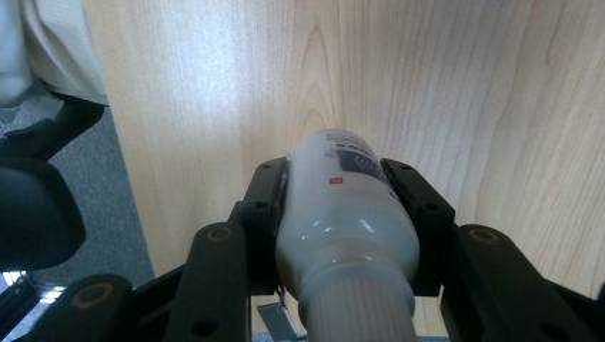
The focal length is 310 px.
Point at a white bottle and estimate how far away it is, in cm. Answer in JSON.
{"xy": [347, 252], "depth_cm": 6.2}
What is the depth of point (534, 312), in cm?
5.0
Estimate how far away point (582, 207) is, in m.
0.21
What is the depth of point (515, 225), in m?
0.22
